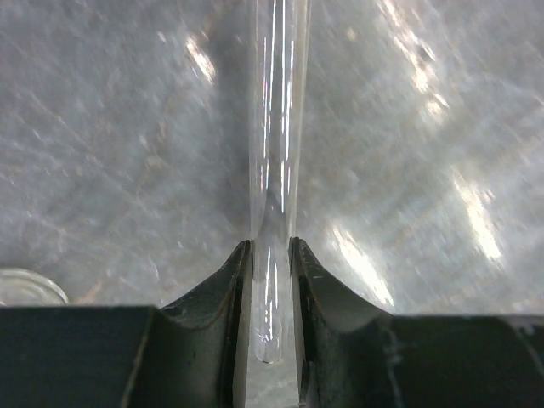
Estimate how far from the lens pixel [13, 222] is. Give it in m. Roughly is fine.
The depth is 0.15 meters.
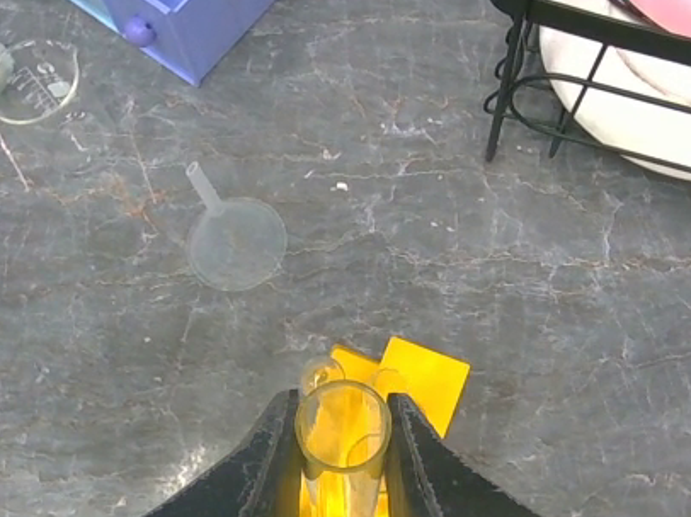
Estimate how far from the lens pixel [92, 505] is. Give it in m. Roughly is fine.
The depth is 0.37 meters.
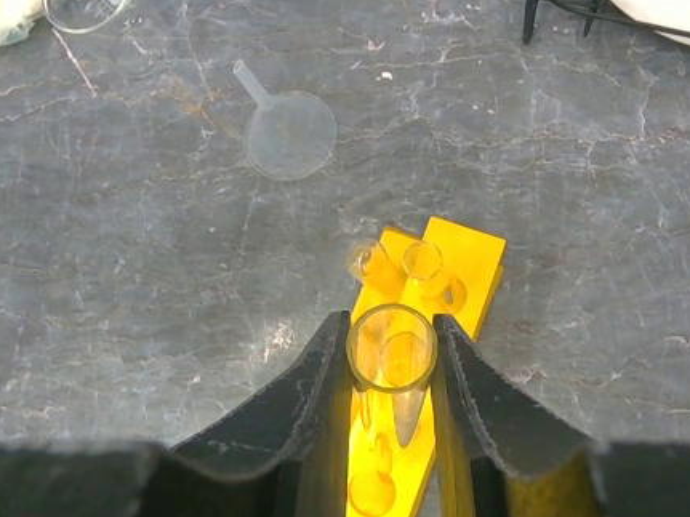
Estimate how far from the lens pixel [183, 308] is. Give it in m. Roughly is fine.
The depth is 0.42 meters.
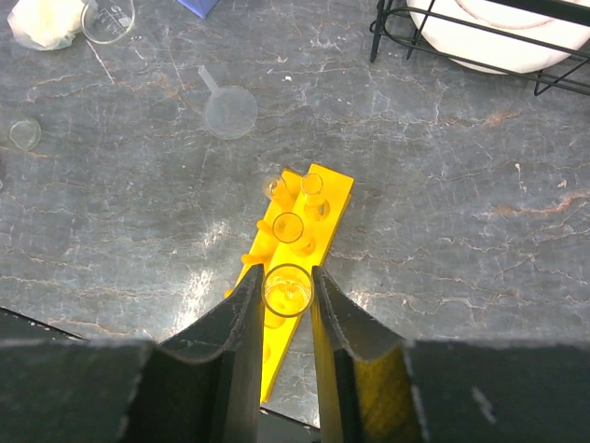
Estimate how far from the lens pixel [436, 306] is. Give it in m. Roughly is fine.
The depth is 0.38 meters.
